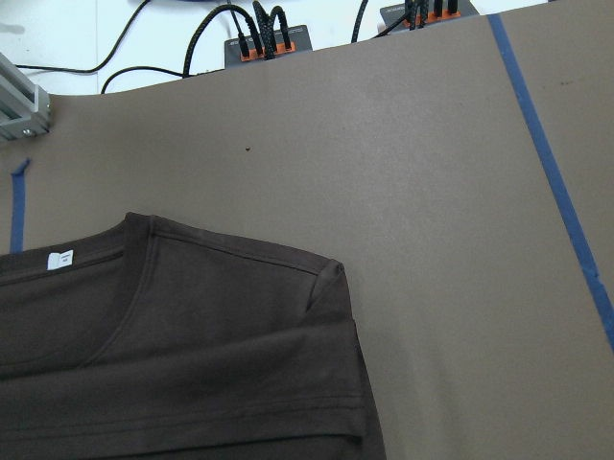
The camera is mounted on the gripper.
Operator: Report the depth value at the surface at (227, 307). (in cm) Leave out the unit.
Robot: 30.8
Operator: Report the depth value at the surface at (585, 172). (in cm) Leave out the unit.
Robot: 31.6
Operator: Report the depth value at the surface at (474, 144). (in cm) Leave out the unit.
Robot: 33.1
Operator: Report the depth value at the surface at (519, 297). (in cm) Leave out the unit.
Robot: 29.2
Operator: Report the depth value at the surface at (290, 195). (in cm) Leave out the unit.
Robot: 33.2
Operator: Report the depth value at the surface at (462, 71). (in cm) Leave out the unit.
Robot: 35.2
